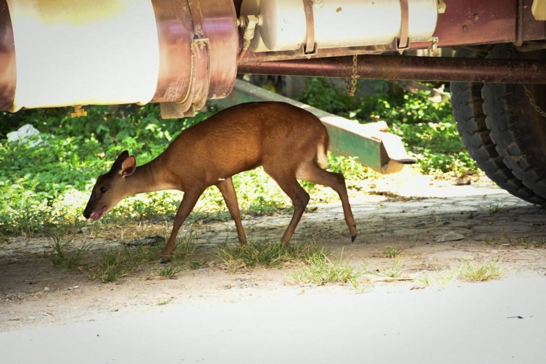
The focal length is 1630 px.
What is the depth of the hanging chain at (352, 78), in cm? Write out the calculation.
Edges: (356, 54), (349, 96)
Real span: about 25.1 cm
Span in the image = sqrt((356 - 349)^2 + (96 - 54)^2) = 43 px
Depth = focal length * real span / span in the image = 1630 * 25.1 / 43 = 951.5 cm
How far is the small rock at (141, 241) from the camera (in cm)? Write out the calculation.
Edges: (122, 244), (164, 238)
Real span: about 32.3 cm
Span in the image = sqrt((164 - 122)^2 + (244 - 238)^2) = 42 px
Depth = focal length * real span / span in the image = 1630 * 32.3 / 42 = 1253.5 cm
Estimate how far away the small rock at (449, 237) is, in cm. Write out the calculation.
Edges: (434, 239), (463, 235)
Real span: about 20.1 cm
Span in the image = sqrt((463 - 434)^2 + (239 - 235)^2) = 29 px
Depth = focal length * real span / span in the image = 1630 * 20.1 / 29 = 1129.8 cm
